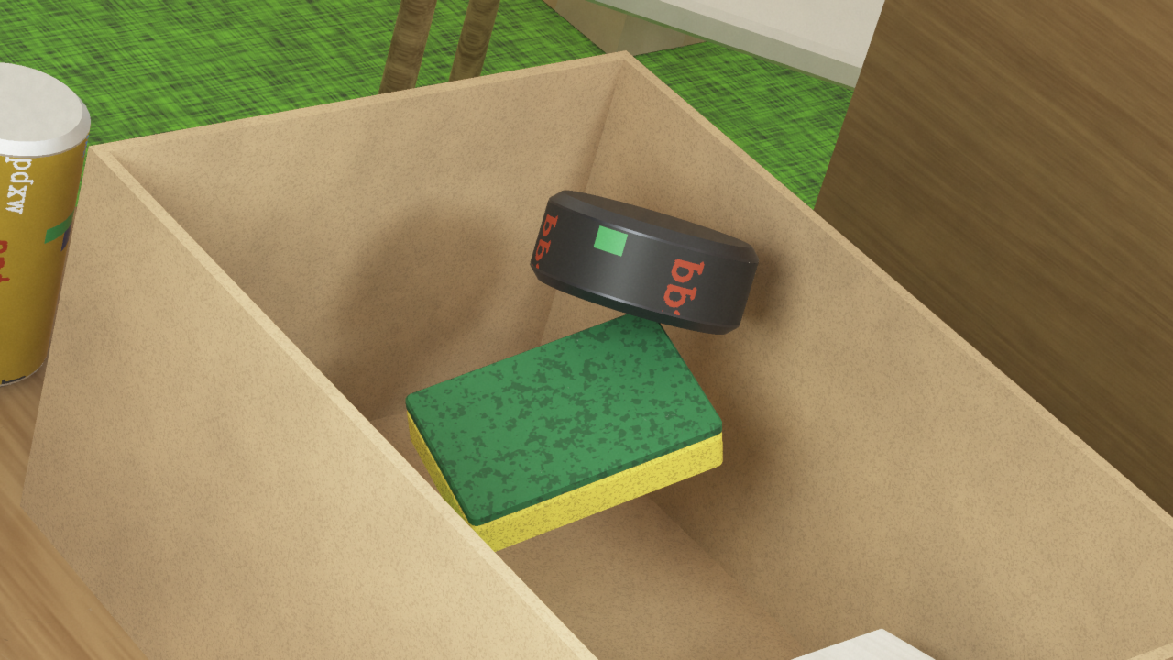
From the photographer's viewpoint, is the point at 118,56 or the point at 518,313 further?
the point at 118,56

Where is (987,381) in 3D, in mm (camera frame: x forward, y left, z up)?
(1220, -150, -19)

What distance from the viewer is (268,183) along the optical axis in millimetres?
1256

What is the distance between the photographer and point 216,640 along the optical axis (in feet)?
3.899

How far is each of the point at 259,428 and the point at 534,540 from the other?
9.08 inches

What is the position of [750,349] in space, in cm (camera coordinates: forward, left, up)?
(131.9, -6.7, -0.8)

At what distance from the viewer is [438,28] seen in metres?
3.366

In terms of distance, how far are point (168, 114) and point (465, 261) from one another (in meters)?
1.784

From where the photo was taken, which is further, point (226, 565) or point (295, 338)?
point (295, 338)

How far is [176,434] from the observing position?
1183 mm

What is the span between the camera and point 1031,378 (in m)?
1.768

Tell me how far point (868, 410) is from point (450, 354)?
0.206m

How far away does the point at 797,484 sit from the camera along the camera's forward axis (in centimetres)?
131.3

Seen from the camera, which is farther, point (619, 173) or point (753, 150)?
point (753, 150)

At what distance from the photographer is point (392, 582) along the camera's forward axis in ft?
3.587

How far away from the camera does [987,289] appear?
5.838ft

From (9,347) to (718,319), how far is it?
0.979 feet

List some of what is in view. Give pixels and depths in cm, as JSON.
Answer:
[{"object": "sponge", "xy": [564, 430], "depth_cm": 123.2}]
